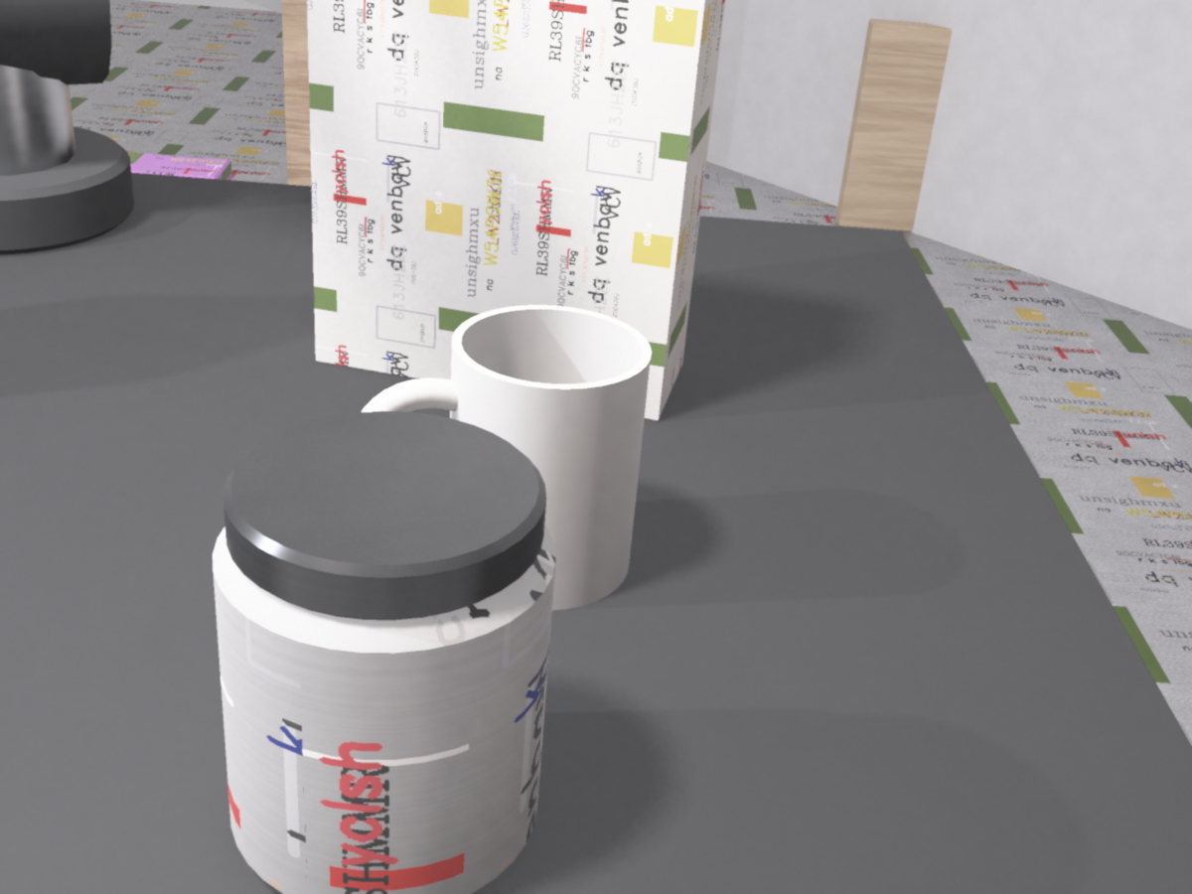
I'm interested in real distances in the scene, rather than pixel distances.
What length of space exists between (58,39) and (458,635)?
52.6cm

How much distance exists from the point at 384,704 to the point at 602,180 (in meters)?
0.308

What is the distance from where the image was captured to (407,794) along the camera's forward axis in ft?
1.064

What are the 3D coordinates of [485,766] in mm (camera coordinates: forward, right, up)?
(333, -27, -78)

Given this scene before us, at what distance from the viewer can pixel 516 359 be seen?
19.50 inches

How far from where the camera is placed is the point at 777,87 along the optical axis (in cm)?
329.1

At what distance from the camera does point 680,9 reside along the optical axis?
0.523m

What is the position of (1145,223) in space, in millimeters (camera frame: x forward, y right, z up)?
(2740, 1113, 451)

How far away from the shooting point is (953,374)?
676mm

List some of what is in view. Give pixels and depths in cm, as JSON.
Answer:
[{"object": "mug", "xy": [555, 424], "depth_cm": 43.8}]

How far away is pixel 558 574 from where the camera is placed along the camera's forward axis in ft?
1.533

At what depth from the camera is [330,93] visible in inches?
22.51

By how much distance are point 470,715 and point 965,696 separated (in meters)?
0.200

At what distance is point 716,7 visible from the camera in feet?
1.824

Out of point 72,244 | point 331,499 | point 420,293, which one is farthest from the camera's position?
point 72,244

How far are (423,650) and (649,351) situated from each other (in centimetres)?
18.6

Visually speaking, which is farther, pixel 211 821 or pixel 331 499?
pixel 211 821

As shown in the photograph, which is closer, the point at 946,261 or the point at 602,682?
the point at 602,682
